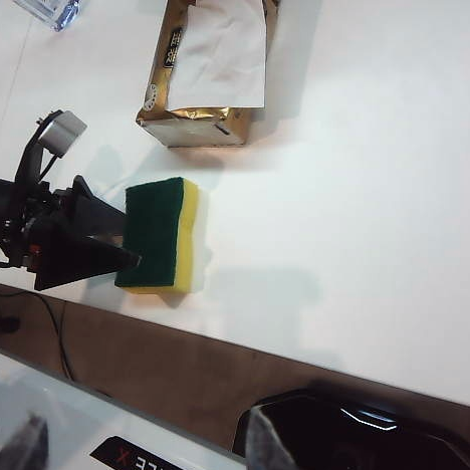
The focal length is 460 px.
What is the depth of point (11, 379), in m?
0.551
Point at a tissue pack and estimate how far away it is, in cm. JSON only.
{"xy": [194, 126], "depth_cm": 40.8}
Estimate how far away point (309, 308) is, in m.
0.348
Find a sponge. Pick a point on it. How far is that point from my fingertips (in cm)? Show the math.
Where the fingertips would meet: at (149, 417), depth ~ 9.6 cm
Sponge: at (161, 208), depth ~ 42.6 cm
Forward = object depth - fingertip depth = 42.6 - 9.6 = 33.0 cm
Right of the fingertips ~ -2.0 cm
Down from the fingertips ~ -6.6 cm
Straight-line distance = sqrt(forward**2 + right**2 + down**2) = sqrt(33.0**2 + (-2.0)**2 + (-6.6)**2) = 33.7 cm
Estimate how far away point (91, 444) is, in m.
0.451
